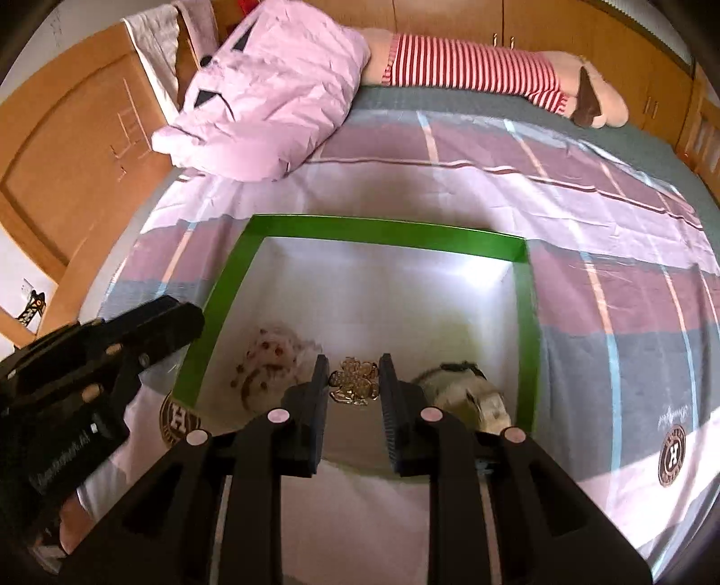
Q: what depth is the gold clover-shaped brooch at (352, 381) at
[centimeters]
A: 13.3
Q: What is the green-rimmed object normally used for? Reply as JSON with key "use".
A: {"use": "holding or storing things"}
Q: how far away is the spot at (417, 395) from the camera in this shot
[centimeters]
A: 9.4
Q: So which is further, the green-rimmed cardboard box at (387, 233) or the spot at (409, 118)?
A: spot at (409, 118)
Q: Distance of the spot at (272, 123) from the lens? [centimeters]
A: 40.9
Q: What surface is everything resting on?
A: a bed with a patterned sheet
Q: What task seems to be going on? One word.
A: Pick-and-place
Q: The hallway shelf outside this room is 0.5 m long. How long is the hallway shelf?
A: The hallway shelf is 0.5 m long.
